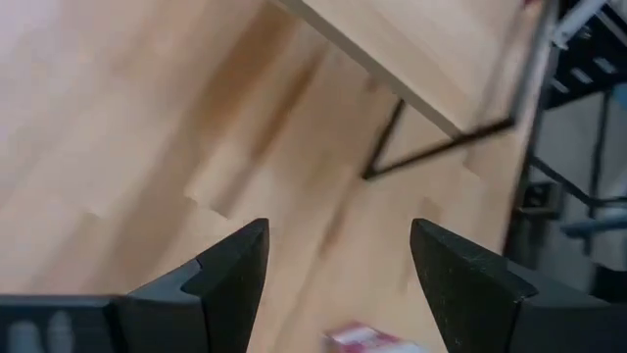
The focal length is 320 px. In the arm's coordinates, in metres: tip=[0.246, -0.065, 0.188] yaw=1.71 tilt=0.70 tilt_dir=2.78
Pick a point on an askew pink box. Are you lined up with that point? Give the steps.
Askew pink box: at (356, 338)
Spot straight below the gripper: (243, 251)
Error right in the picture ≈ 0.110 m
Error up in the picture ≈ -0.082 m
Picture right, in the arm's axes = (cos(yaw), sin(yaw)) = (cos(1.71), sin(1.71)) = (-0.139, 0.990)
Picture up, in the arm's axes = (-sin(yaw), cos(yaw)) = (-0.990, -0.139)
Move = error right × picture right + error up × picture up = 0.110 × (-0.139, 0.990) + (-0.082) × (-0.990, -0.139) = (0.066, 0.120) m
Target = tip + move = (0.246, -0.065) + (0.066, 0.120) = (0.312, 0.055) m
Distance to move = √(0.066² + 0.120²) = 0.137 m
Lined up (within 0.02 m)? 0.137 ≥ 0.02, so no
